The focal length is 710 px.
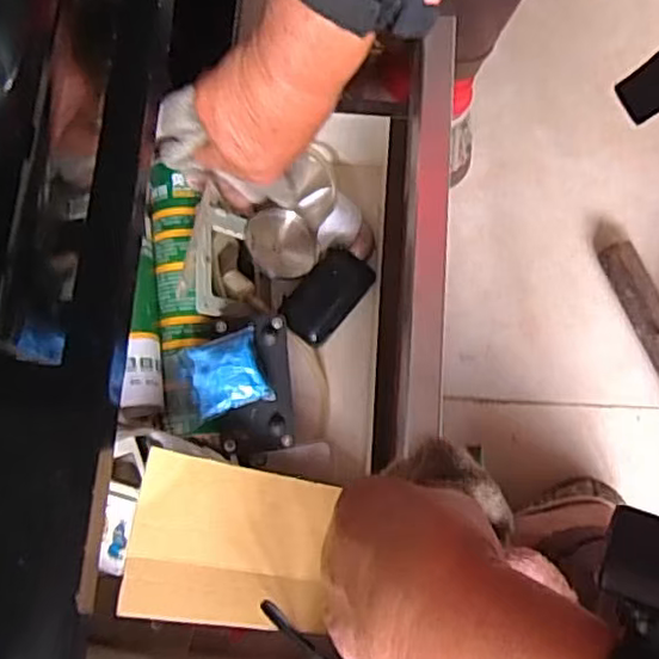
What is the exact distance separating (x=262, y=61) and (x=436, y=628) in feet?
1.03

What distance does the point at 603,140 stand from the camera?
73.5 cm

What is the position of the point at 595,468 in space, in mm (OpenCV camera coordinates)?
(248, 130, 661)

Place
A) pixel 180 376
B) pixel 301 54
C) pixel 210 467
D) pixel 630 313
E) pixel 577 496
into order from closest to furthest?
pixel 301 54 < pixel 210 467 < pixel 180 376 < pixel 577 496 < pixel 630 313

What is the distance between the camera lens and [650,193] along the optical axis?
71.9 centimetres

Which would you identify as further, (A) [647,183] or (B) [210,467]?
(A) [647,183]

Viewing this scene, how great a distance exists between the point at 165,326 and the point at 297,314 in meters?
0.10

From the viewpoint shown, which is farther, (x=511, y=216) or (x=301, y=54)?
(x=511, y=216)

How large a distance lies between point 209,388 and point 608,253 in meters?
0.42

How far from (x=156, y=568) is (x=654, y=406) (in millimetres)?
490

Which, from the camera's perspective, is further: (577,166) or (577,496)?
(577,166)

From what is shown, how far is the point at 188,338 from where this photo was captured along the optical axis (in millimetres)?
517

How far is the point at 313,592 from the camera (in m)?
0.47

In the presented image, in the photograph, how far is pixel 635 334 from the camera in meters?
0.69

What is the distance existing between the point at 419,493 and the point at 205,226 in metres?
0.29

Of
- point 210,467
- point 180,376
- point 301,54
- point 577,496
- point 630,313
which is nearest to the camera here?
point 301,54

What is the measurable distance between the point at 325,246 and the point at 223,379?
0.14 metres

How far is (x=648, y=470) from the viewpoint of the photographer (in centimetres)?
65.9

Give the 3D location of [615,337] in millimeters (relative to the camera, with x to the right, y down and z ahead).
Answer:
(280, 8, 692)

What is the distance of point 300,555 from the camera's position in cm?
47.6

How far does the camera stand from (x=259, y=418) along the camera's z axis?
1.659 ft

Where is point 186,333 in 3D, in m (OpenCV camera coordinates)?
(-0.105, 0.003, 0.518)

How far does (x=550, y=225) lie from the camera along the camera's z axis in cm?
71.6
